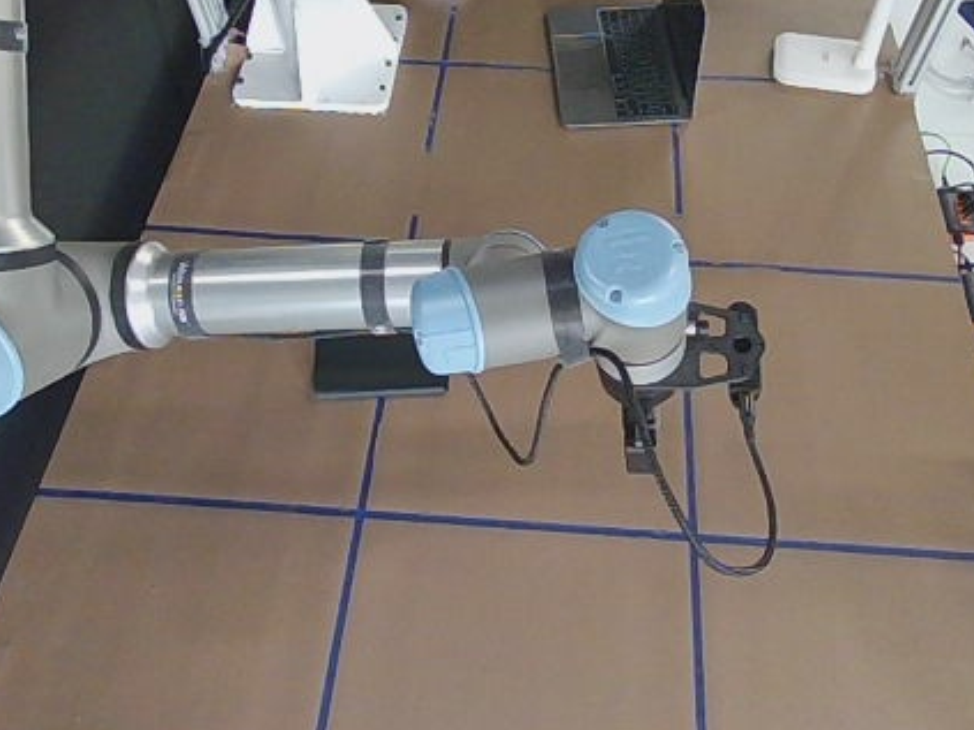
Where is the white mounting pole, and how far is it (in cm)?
(316, 40), 137.6 cm
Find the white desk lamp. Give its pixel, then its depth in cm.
(802, 61), 145.3 cm
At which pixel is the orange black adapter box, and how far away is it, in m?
(963, 210), 1.376 m
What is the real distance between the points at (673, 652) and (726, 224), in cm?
61.7
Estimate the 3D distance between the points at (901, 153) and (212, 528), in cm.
115.0
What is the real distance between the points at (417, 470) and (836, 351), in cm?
58.3
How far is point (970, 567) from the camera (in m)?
0.985
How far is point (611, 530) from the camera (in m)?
1.008
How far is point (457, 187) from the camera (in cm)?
131.9
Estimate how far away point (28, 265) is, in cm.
59.7
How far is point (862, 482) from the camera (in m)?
1.047
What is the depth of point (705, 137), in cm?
138.7
